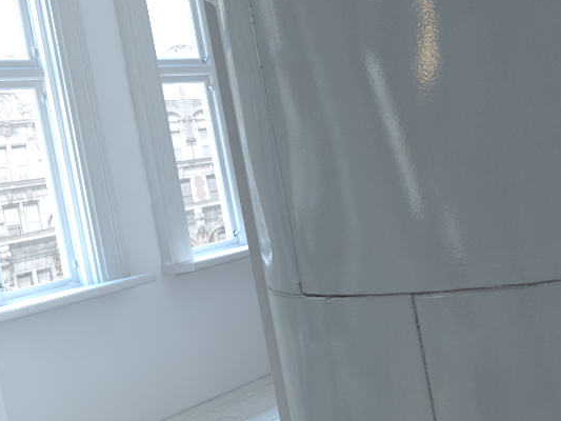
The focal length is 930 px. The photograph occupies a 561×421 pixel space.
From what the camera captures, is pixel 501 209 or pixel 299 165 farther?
pixel 299 165

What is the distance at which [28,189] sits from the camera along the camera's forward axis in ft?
14.1

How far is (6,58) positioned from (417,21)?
3907 mm

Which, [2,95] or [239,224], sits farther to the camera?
[239,224]

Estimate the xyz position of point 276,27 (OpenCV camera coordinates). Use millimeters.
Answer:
(-4, -155, 795)

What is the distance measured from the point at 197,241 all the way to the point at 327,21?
4.44m

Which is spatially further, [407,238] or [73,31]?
[73,31]

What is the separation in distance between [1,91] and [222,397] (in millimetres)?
1951

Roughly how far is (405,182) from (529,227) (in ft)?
0.33

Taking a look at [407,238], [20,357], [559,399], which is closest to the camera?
[559,399]

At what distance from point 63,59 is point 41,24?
195mm

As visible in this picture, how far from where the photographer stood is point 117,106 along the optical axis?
4700 millimetres

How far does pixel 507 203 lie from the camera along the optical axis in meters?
0.67

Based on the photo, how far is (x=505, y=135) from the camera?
667 millimetres

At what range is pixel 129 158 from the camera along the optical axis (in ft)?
15.5

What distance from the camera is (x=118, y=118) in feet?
15.4

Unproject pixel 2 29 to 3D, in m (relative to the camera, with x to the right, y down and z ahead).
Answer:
(-1.29, -0.84, 4.31)

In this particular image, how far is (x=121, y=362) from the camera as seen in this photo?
451 centimetres

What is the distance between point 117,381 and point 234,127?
3135 millimetres

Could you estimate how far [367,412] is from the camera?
0.78 meters

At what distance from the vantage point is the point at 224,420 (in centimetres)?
443

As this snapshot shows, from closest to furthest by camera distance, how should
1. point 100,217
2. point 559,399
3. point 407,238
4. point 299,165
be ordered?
point 559,399
point 407,238
point 299,165
point 100,217

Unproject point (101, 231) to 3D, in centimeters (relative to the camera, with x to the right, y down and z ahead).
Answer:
(-86, 10, 443)
